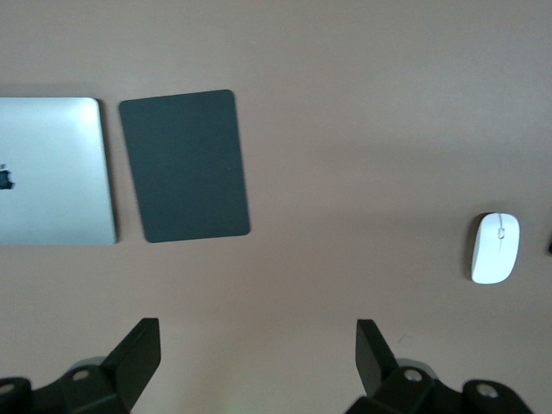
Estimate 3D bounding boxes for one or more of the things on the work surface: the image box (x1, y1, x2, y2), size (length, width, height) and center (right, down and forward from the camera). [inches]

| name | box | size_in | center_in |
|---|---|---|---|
| white computer mouse | [472, 213, 520, 284] | [4.3, 2.4, 1.1] | [12.7, 2.5, 19.4] |

